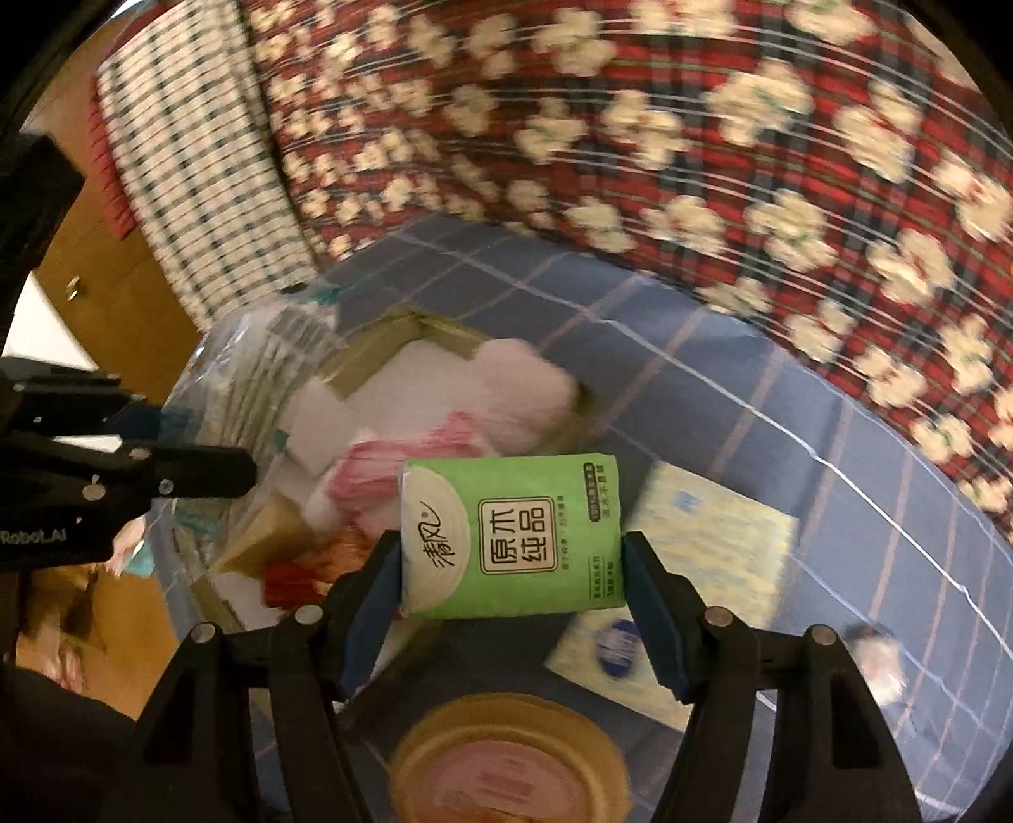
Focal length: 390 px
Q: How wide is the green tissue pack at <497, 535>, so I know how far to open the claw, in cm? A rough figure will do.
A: 6 centimetres
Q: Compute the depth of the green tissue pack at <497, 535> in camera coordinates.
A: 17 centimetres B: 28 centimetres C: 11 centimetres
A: C: 11 centimetres
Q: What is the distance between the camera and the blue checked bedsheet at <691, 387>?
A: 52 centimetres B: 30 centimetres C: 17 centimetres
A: B: 30 centimetres
